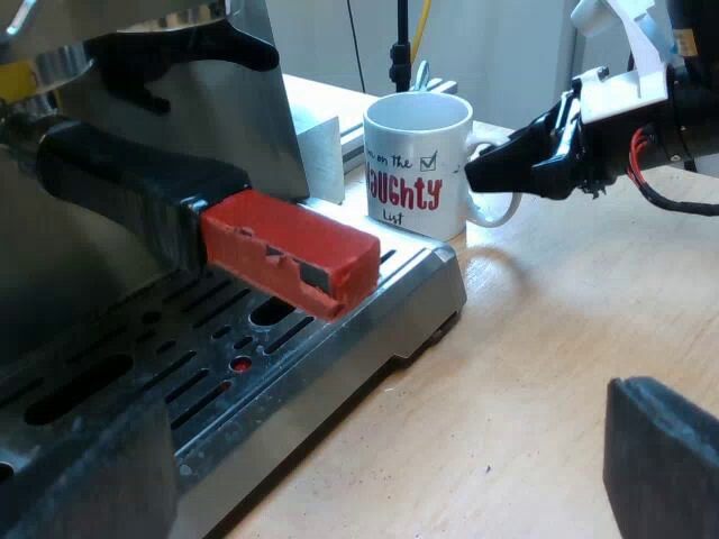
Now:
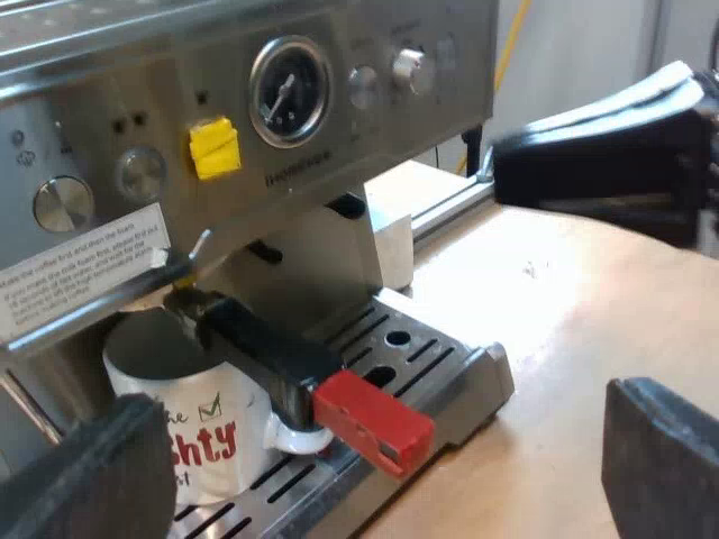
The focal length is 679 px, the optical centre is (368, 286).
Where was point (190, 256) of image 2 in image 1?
[9, 31]
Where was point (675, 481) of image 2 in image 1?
on the gripper
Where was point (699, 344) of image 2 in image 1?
[663, 246]
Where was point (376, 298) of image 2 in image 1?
[302, 205]
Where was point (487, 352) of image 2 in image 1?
[434, 253]
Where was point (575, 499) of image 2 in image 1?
[545, 410]
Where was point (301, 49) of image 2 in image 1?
out of view
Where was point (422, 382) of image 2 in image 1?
hidden
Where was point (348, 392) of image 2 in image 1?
[255, 214]
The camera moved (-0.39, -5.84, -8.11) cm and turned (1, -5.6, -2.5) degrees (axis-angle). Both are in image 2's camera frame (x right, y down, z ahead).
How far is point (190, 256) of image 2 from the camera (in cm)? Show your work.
Match in image 1: (9, 31)
Lens distortion: small
With the camera's turn undone = (9, 31) rotated by (-1, 5.6, 2.5) degrees = (102, 42)
Parallax in y = 42 - 256 = -214 px
Pixels from centre = 42 - 286 = -244 px
Depth = (focal length × move down - pixels from centre × move ahead) / parallax = (679 × (-5.84) - (-244) × (-8.11)) / (-214) = (-3965.36 - 1978.84) / (-214) = -5944.2 / (-214) = 27.8 cm
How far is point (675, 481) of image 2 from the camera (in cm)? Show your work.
Match in image 1: it moves with the camera, so can't triangulate
Depth ≈ 9.4 cm
